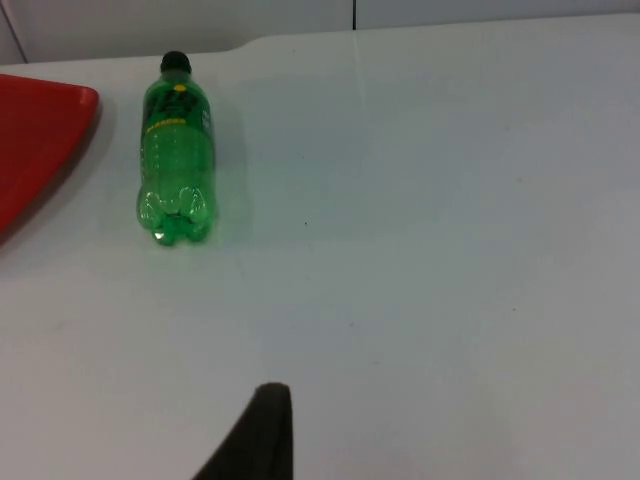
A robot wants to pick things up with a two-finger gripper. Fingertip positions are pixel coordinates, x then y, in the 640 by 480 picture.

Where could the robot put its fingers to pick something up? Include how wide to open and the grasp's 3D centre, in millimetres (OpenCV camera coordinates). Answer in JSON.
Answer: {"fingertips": [[135, 136], [223, 128]], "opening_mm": 81, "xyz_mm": [-129, -116, 568]}

